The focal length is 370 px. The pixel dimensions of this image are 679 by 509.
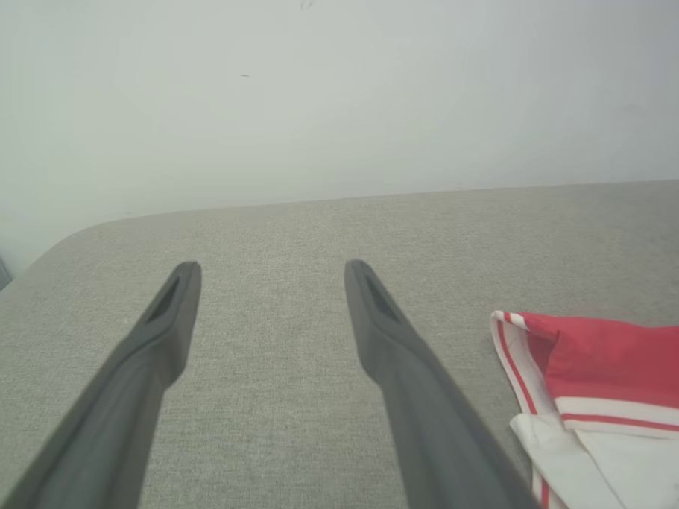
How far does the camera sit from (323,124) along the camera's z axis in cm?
62.9

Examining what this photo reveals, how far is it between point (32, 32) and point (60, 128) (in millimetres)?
157

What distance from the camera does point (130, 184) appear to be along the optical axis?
65.1 centimetres

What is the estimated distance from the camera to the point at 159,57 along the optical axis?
1.795ft

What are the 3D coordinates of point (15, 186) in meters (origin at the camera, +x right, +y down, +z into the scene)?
(-0.645, -0.136, 0.630)

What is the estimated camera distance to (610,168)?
28.45 inches

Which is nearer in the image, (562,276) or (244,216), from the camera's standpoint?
(562,276)

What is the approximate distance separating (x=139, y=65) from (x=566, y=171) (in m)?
0.775

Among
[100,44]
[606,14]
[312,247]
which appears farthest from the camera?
[606,14]

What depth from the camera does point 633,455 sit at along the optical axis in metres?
0.204

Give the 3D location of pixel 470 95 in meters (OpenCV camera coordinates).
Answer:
(0.216, -0.265, 0.629)

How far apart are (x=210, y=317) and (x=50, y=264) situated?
0.267 m

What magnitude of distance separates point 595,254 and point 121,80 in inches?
27.38

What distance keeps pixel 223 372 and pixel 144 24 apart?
56.8cm

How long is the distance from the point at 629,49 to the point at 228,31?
642 millimetres

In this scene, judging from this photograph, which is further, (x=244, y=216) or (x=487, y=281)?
(x=244, y=216)

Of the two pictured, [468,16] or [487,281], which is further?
[468,16]

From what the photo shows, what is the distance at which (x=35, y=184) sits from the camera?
0.632 m

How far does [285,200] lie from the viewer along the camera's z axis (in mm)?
692

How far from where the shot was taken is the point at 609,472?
19.9 centimetres

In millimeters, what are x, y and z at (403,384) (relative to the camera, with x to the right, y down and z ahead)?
(12, 25, 73)

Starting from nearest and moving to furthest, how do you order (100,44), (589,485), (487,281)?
(589,485) → (487,281) → (100,44)

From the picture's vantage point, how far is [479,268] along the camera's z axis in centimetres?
35.1
